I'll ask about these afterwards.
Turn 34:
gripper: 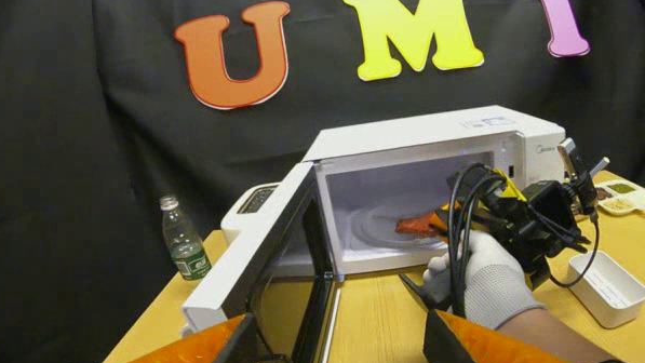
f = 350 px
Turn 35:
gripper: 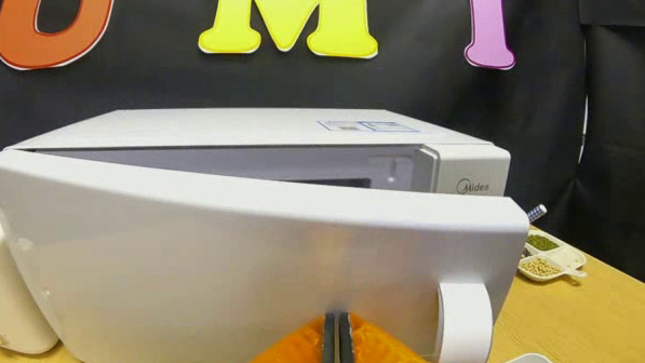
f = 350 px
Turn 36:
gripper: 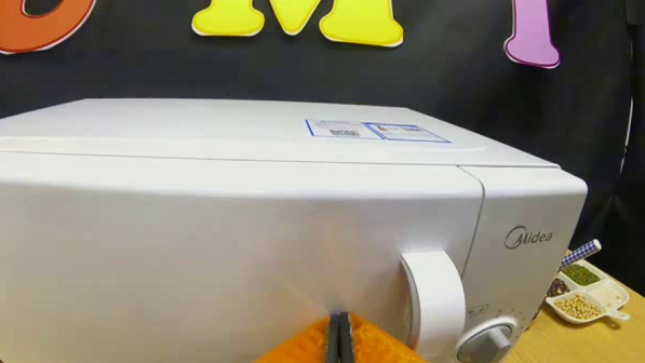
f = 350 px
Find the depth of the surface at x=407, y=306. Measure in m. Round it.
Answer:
0.14
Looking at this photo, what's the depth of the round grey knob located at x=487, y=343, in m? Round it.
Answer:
0.15
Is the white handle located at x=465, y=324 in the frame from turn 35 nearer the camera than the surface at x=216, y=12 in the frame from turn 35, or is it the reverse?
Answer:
white handle located at x=465, y=324 in the frame from turn 35
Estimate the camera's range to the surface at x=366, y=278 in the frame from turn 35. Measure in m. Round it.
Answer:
0.14
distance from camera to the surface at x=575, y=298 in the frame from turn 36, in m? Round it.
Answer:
0.34
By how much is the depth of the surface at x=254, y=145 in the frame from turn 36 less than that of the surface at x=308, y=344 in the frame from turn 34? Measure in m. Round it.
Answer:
0.21
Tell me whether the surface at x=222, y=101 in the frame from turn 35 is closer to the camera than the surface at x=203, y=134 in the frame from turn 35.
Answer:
no
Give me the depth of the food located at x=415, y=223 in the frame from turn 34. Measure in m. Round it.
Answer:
0.59
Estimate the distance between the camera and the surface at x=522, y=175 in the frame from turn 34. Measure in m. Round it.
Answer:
0.45
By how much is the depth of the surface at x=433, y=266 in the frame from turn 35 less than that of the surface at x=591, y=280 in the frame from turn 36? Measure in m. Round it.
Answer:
0.24
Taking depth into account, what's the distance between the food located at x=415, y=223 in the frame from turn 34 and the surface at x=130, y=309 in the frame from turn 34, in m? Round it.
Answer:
0.80
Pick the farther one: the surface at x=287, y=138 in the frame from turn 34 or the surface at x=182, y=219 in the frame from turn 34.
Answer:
surface at x=287, y=138 in the frame from turn 34
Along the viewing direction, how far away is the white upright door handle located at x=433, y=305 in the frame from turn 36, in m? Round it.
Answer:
0.12
